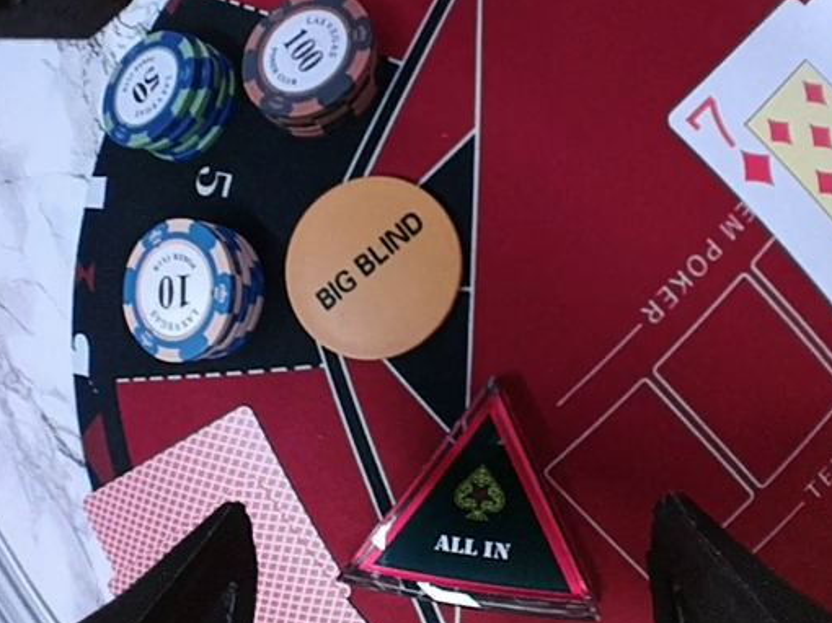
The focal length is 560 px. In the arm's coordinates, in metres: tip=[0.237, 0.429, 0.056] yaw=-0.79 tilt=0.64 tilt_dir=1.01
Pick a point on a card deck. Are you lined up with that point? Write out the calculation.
Card deck: at (814, 144)
Spot straight below the gripper: (478, 486)
Error right in the image ≈ 0.096 m
Error up in the image ≈ 0.085 m
Image right, in the arm's axes = (cos(yaw), sin(yaw)) = (cos(-0.79), sin(-0.79)) = (0.704, -0.710)
Image up, in the arm's axes = (-sin(yaw), cos(yaw)) = (0.710, 0.704)
Move = error right × image right + error up × image up = 0.096 × (0.704, -0.710) + 0.085 × (0.710, 0.704) = (0.128, -0.008) m
Goal = tip + move = (0.237, 0.429) + (0.128, -0.008) = (0.365, 0.421) m
Distance to move = √(0.128² + (-0.008)²) = 0.128 m
Lined up (within 0.02 m)? 0.128 ≥ 0.02, so no
